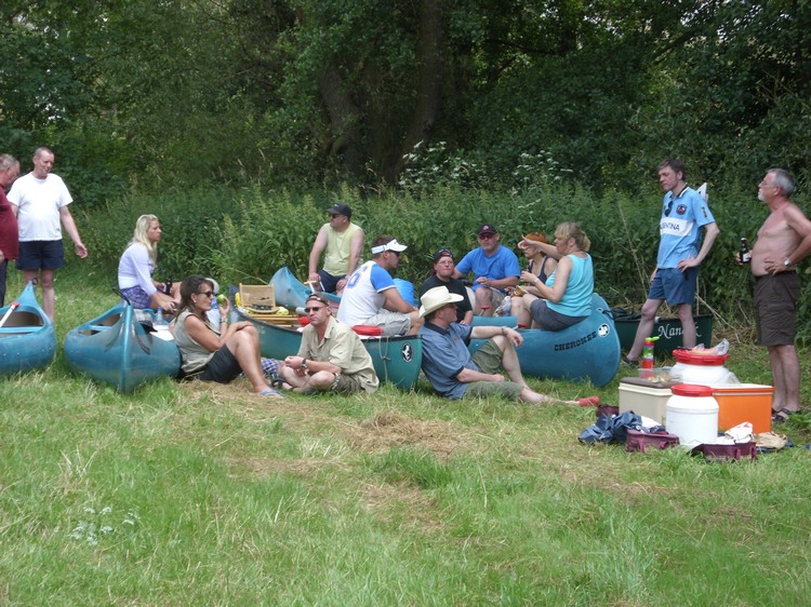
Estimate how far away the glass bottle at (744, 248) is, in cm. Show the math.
Edges: (742, 237), (745, 263)
Actual size: about 18.8 cm
Apparent size = sqrt((745 - 742)^2 + (263 - 237)^2) = 26 px
Focal length: about 2290 px
Distance = focal length * actual size / apparent size = 2290 * 18.8 / 26 = 1655.8 cm
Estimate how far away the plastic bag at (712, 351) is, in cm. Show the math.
Edges: (691, 352), (729, 342)
Actual size: about 26.7 cm
Apparent size = sqrt((729 - 691)^2 + (352 - 342)^2) = 39 px
Distance = focal length * actual size / apparent size = 2290 * 26.7 / 39 = 1567.8 cm
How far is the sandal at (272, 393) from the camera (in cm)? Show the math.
Edges: (259, 393), (281, 394)
Actual size: about 16.4 cm
Apparent size = sqrt((281 - 259)^2 + (394 - 393)^2) = 22 px
Distance = focal length * actual size / apparent size = 2290 * 16.4 / 22 = 1707.1 cm
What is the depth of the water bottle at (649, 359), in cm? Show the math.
Edges: (651, 336), (645, 377)
Actual size: about 27.9 cm
Apparent size = sqrt((651 - 645)^2 + (377 - 336)^2) = 41 px
Distance = focal length * actual size / apparent size = 2290 * 27.9 / 41 = 1558.3 cm
